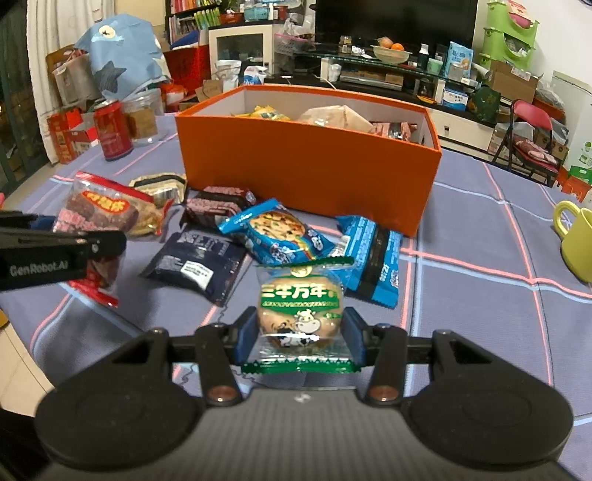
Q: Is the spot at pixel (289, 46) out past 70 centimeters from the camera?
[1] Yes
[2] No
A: [1]
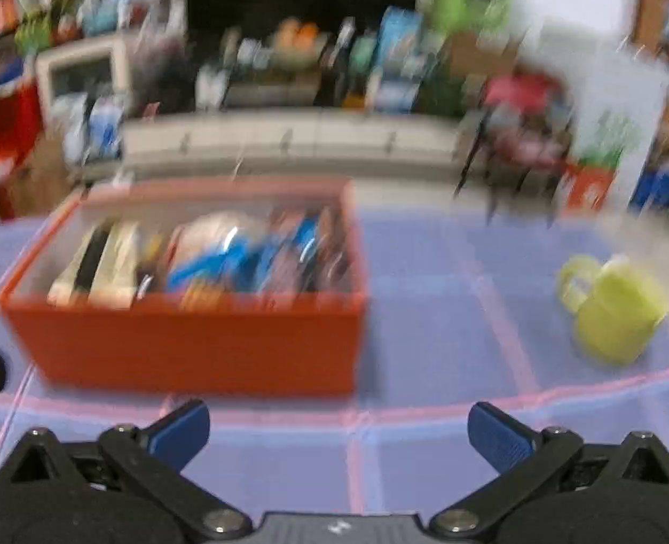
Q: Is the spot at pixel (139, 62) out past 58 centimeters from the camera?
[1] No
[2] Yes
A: [2]
